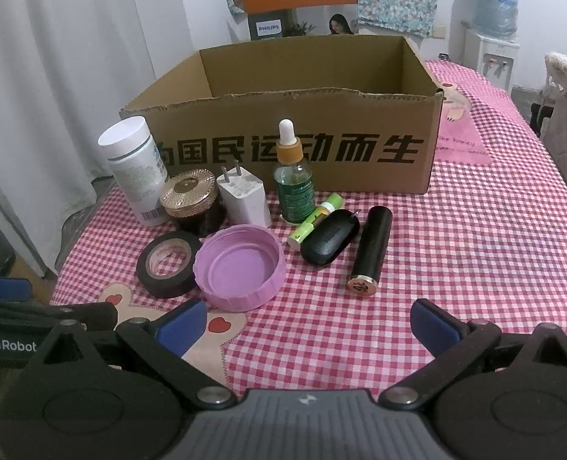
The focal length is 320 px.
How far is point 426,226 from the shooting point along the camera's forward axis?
0.27m

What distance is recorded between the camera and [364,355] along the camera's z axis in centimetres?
20.1

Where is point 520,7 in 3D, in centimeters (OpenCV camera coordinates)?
(137.5, -135.2, 113.0)

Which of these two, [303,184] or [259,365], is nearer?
[259,365]

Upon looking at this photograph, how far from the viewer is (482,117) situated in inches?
15.31

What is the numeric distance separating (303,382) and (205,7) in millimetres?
1801

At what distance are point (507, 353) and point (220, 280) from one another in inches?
8.84

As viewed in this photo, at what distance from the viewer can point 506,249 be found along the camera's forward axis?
0.24m

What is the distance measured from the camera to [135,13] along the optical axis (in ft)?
3.86

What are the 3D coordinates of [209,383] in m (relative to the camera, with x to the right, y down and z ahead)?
(-0.016, 0.033, 0.062)

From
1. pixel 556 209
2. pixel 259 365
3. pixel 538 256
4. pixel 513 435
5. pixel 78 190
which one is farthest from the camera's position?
pixel 78 190

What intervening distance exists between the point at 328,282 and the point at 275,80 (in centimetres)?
33.3

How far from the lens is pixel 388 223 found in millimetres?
258

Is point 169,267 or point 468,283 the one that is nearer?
point 468,283

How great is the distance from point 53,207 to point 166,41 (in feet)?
3.13

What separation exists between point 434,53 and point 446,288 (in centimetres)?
193.7

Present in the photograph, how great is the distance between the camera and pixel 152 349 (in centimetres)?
7.4

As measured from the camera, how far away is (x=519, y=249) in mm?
239

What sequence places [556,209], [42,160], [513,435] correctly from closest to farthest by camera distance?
[513,435]
[556,209]
[42,160]

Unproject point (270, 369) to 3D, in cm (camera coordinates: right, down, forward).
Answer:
(-1.0, 9.6, 20.4)

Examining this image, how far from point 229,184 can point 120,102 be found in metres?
1.33

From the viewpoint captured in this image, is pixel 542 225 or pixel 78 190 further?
pixel 78 190

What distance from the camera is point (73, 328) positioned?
75 mm
